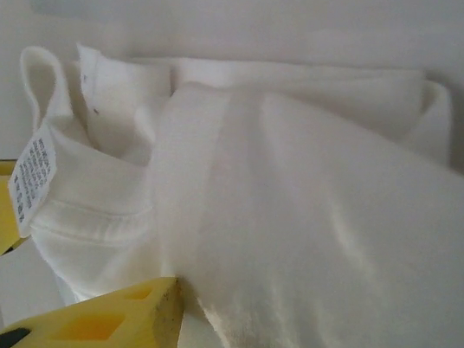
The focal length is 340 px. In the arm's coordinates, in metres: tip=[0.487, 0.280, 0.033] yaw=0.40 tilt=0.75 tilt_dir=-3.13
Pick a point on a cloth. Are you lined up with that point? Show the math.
Cloth: at (335, 254)
Going straight down, the gripper lands at: (268, 293)
Offset right in the image ≈ 0.021 m
Offset up in the image ≈ 0.019 m
Image right, in the arm's axes = (cos(yaw), sin(yaw)) = (cos(0.40), sin(0.40)) = (0.921, 0.389)
Image up, in the arm's axes = (-sin(yaw), cos(yaw)) = (-0.389, 0.921)
Move = offset right × image right + offset up × image up = 0.021 × (0.921, 0.389) + 0.019 × (-0.389, 0.921) = (0.012, 0.026) m
Goal = tip + move = (0.487, 0.280) + (0.012, 0.026) = (0.499, 0.306) m
Length of the move = √(0.012² + 0.026²) = 0.029 m
Lined up (within 0.02 m)? 0.029 ≥ 0.02, so no
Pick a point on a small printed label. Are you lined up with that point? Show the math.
Small printed label: at (27, 189)
Going straight down, the gripper lands at: (268, 293)
Offset right in the image ≈ -0.096 m
Offset up in the image ≈ 0.019 m
Image right, in the arm's axes = (cos(yaw), sin(yaw)) = (cos(0.40), sin(0.40)) = (0.921, 0.389)
Image up, in the arm's axes = (-sin(yaw), cos(yaw)) = (-0.389, 0.921)
Move = offset right × image right + offset up × image up = -0.096 × (0.921, 0.389) + 0.019 × (-0.389, 0.921) = (-0.096, -0.020) m
Goal = tip + move = (0.487, 0.280) + (-0.096, -0.020) = (0.391, 0.260) m
Length of the move = √((-0.096)² + (-0.020)²) = 0.098 m
Lined up (within 0.02 m)? 0.098 ≥ 0.02, so no
